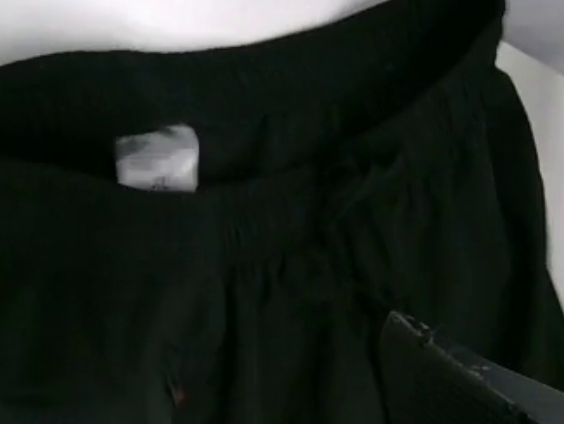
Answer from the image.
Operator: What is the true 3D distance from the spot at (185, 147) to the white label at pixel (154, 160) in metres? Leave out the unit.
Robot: 0.017
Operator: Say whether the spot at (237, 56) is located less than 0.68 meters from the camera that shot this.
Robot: Yes
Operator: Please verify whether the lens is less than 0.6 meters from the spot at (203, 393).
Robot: Yes
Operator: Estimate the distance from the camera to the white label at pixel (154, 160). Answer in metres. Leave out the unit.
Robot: 0.280
